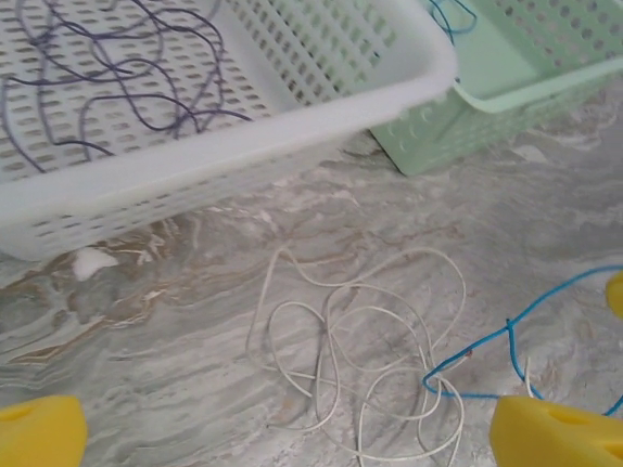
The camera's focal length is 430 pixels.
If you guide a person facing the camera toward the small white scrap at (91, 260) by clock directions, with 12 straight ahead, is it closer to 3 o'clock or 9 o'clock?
3 o'clock
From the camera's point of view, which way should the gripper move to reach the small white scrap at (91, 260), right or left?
left
